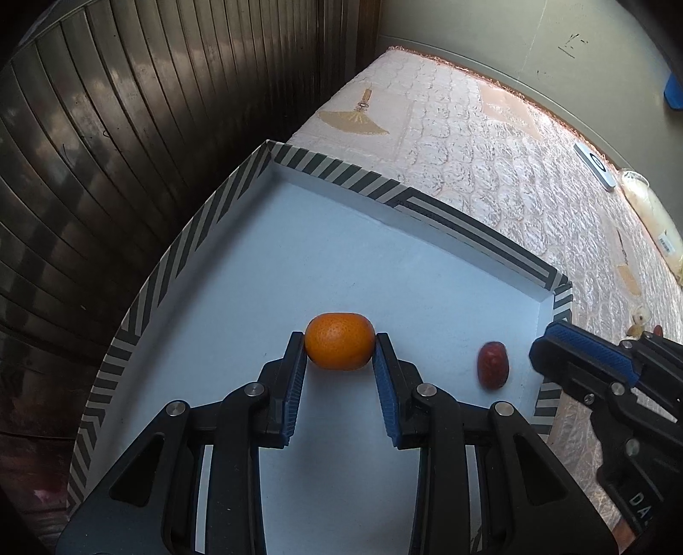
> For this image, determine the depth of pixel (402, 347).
14.0 cm
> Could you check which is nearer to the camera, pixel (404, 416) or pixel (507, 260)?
pixel (404, 416)
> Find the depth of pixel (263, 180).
17.1 cm
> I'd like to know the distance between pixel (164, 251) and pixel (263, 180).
16.9 cm
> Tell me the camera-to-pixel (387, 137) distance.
21.5 cm
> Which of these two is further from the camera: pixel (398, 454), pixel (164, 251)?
pixel (164, 251)
